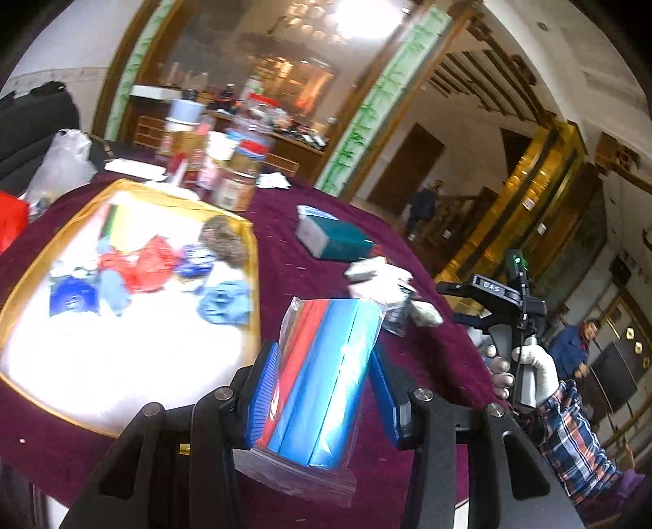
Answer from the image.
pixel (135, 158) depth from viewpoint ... 40 cm
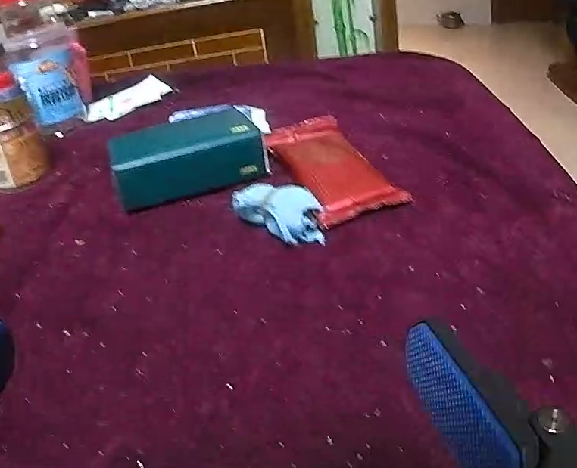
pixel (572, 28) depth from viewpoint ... 259 cm
